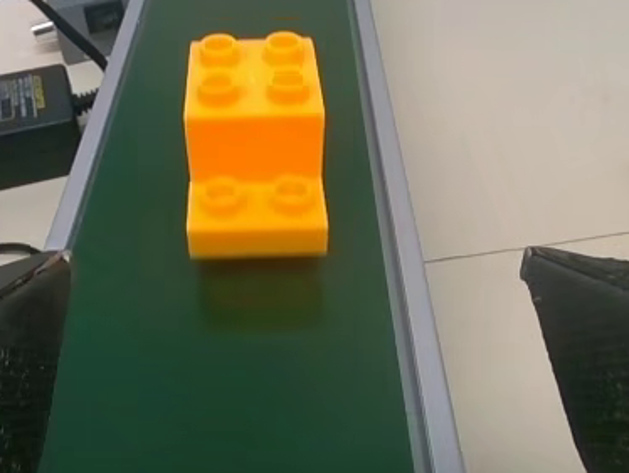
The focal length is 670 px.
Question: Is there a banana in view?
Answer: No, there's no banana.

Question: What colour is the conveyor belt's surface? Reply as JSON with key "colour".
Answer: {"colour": "green"}

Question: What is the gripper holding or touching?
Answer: The gripper isn't holding or touching anything.

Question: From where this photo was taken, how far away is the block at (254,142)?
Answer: 15.0 cm

